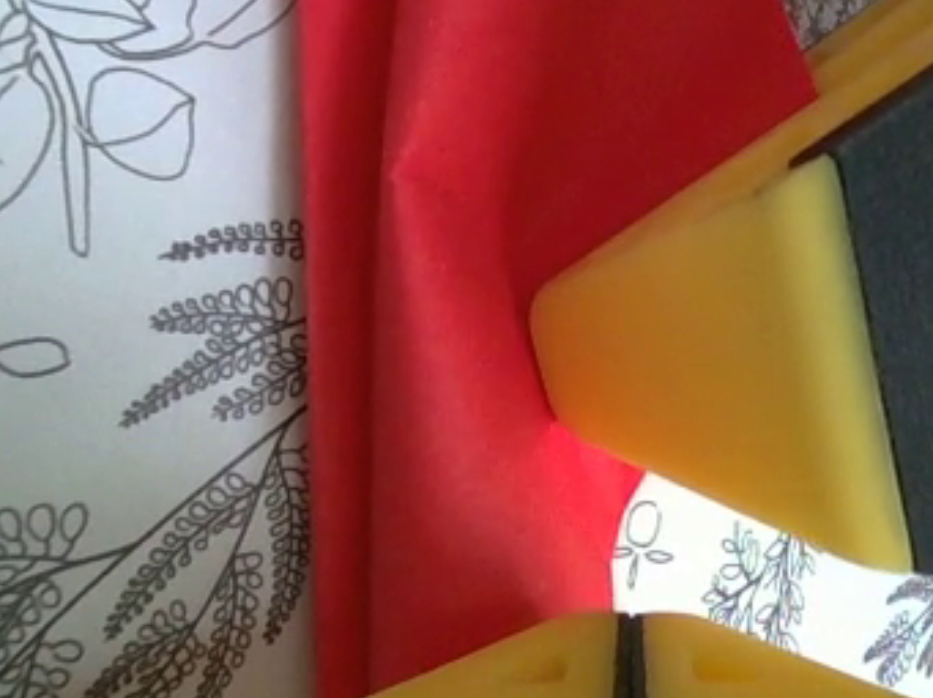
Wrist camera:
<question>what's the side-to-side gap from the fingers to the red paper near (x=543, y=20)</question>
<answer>0.4 in left.</answer>
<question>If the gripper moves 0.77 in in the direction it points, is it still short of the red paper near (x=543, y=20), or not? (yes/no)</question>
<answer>Yes.</answer>
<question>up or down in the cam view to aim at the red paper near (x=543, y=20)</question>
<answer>Up.</answer>
